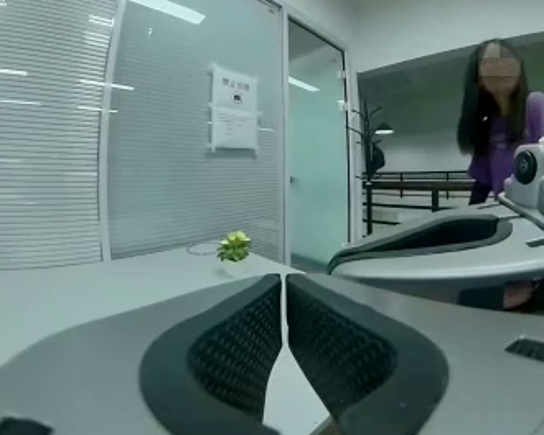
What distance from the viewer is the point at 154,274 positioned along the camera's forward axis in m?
0.872

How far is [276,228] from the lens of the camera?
1.617 m

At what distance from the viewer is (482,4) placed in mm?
1168

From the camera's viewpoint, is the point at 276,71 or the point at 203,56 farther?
the point at 276,71

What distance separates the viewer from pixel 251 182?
143.2 centimetres

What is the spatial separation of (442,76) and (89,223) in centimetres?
297.0

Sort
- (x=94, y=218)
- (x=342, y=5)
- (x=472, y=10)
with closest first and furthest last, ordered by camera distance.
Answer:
(x=94, y=218) < (x=472, y=10) < (x=342, y=5)

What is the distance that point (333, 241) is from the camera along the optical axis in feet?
7.159

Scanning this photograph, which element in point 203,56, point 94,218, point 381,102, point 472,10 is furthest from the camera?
point 381,102

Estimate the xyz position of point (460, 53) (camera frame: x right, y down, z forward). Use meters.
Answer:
(1.619, -1.291, 1.473)

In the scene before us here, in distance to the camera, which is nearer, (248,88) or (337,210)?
(248,88)

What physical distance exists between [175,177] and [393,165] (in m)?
2.557

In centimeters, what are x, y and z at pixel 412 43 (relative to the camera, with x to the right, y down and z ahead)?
(128.6, -149.4, 167.2)

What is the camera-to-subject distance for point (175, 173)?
3.678 ft

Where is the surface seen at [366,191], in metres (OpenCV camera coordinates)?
(0.823, -0.201, 2.082)

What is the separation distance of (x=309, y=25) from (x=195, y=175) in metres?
1.514

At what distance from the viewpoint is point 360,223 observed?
2323 millimetres

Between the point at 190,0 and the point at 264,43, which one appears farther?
the point at 264,43

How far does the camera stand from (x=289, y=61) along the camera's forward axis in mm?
1538

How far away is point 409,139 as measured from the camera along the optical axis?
8.487ft

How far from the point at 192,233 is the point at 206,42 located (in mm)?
1008

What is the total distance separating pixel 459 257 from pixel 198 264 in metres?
0.984

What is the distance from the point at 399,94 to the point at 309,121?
1.628m
